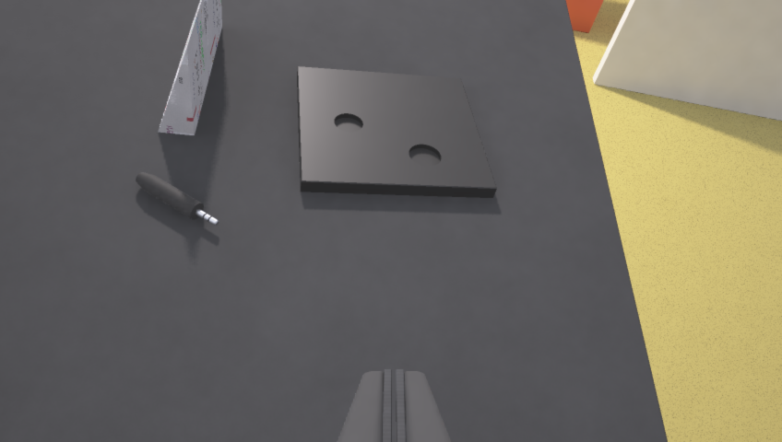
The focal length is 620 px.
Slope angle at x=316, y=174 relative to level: 0°
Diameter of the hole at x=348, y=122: 0.019 m
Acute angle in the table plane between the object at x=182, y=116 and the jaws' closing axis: 87°
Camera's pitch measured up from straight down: 43°
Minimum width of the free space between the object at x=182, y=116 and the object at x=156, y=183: 0.043 m
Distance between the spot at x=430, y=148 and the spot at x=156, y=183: 0.168 m
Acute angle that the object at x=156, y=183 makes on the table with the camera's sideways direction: 30°
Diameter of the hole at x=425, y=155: 0.021 m
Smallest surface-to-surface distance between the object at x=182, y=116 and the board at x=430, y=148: 0.059 m
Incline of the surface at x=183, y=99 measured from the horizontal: 90°
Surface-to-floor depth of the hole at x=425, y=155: 0.003 m
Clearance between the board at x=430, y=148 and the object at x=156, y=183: 0.053 m
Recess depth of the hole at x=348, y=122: 0.004 m
